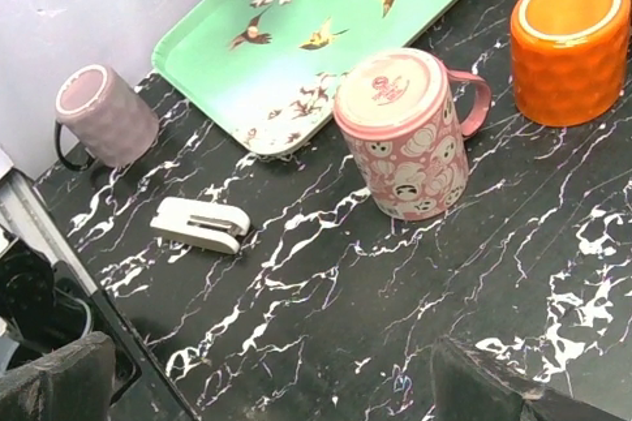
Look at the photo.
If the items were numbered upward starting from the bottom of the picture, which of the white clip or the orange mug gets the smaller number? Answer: the white clip
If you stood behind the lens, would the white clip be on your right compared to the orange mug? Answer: no
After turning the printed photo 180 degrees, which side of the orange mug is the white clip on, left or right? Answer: right
